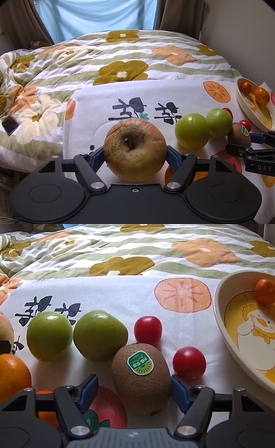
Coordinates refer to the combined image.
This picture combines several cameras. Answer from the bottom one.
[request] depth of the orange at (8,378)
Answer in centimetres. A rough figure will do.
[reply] 14 centimetres.
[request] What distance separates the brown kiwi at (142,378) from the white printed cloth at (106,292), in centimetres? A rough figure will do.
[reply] 17 centimetres.
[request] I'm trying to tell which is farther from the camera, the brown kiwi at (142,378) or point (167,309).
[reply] Point (167,309).
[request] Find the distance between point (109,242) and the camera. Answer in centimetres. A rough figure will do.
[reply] 85 centimetres.
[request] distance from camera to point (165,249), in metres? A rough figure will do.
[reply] 0.71 metres.
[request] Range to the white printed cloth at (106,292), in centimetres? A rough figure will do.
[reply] 27 centimetres.
